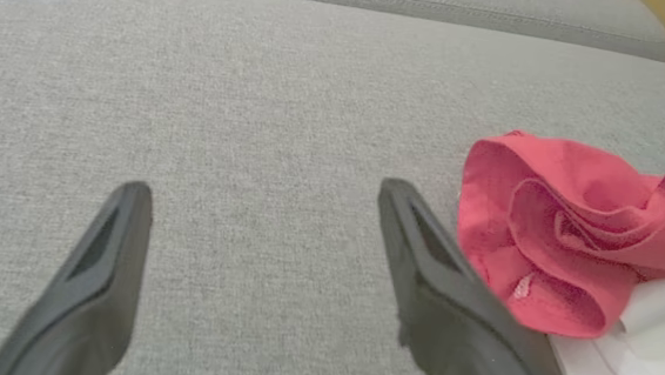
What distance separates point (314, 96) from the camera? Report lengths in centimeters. Approximately 31.3cm.
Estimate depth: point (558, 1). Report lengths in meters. Its depth is about 0.695m.
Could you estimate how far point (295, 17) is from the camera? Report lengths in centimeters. 40.3cm.
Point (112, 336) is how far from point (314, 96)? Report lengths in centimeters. Around 24.5cm, point to point.
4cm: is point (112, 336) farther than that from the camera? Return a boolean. true
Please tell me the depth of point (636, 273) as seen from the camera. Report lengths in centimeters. 23.3cm.
